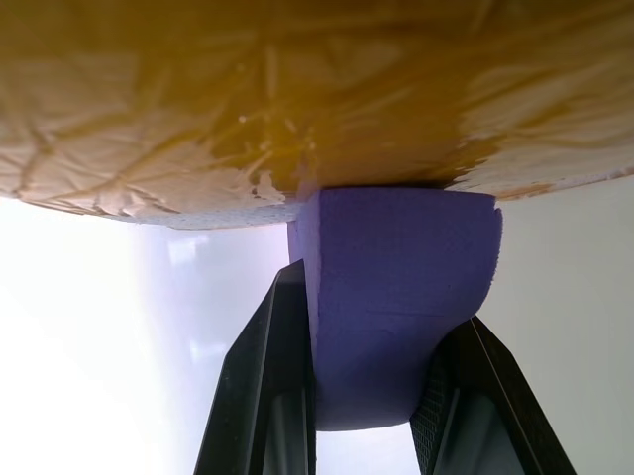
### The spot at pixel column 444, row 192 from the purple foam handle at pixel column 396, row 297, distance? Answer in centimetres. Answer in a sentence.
I get 1.7 centimetres.

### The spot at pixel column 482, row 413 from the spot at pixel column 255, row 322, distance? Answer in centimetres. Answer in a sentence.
I get 4.0 centimetres.

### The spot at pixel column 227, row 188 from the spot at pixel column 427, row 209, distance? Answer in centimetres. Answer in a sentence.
I get 3.1 centimetres.

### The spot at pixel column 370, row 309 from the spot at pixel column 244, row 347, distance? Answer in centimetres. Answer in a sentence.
I get 2.2 centimetres.

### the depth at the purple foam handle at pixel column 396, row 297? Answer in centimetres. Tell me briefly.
Estimated at 6.0 centimetres.

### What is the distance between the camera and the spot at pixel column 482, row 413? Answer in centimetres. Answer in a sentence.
It's 6.1 centimetres away.

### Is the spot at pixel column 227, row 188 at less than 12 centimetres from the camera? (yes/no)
Yes.

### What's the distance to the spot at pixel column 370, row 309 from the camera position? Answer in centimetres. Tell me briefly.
6.1 centimetres.

